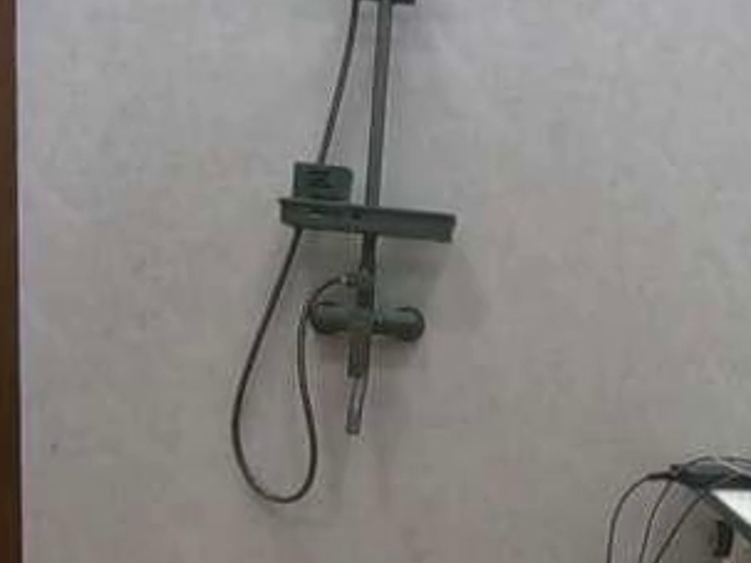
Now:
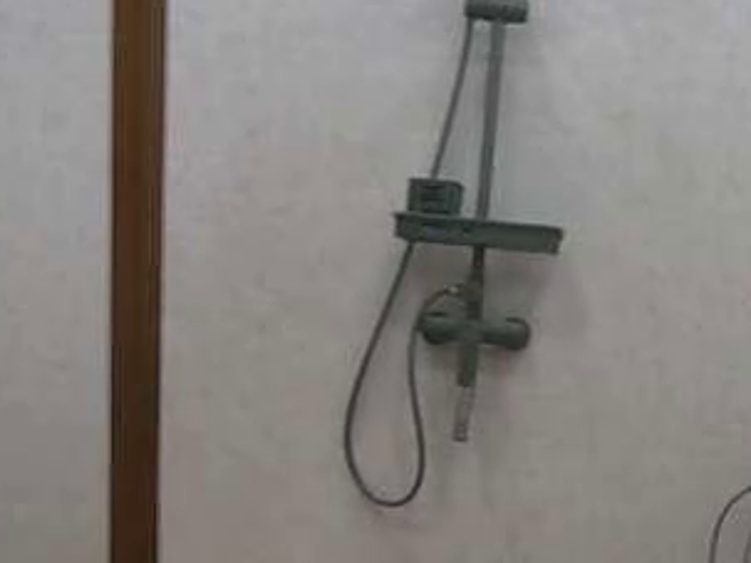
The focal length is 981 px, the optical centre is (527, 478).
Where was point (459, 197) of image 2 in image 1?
[348, 182]
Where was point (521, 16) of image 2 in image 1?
out of view
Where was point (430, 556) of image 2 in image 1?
[324, 553]
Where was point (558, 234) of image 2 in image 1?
[451, 221]
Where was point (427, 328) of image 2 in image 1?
[317, 318]
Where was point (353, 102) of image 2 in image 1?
[234, 83]
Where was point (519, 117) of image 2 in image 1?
[408, 102]
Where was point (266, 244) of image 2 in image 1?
[144, 230]
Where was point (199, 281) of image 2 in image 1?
[72, 269]
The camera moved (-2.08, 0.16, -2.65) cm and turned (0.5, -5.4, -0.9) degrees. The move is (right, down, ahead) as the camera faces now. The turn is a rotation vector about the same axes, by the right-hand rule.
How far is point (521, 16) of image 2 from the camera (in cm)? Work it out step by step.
In image 1: out of view, so can't triangulate
Estimated depth ≈ 159.3 cm
